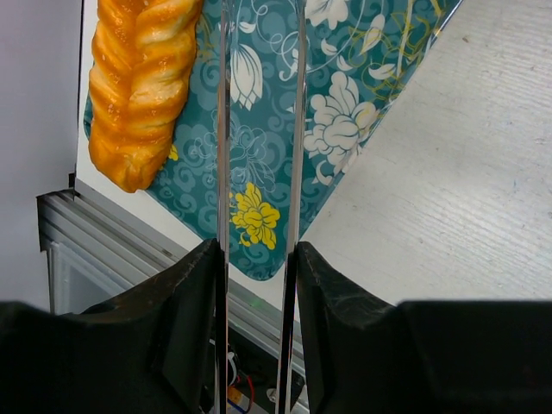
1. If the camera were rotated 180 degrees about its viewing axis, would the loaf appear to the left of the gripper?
No.
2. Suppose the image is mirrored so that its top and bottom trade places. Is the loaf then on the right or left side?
Left.
